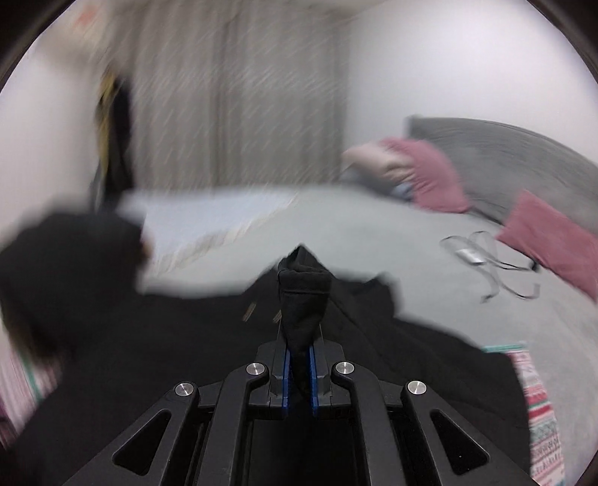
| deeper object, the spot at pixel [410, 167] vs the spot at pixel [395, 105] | The spot at pixel [395, 105]. |
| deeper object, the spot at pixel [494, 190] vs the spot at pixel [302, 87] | The spot at pixel [302, 87]. |
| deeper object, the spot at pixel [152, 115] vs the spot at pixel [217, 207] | The spot at pixel [152, 115]. |
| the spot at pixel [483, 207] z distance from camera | 42.6 in. |
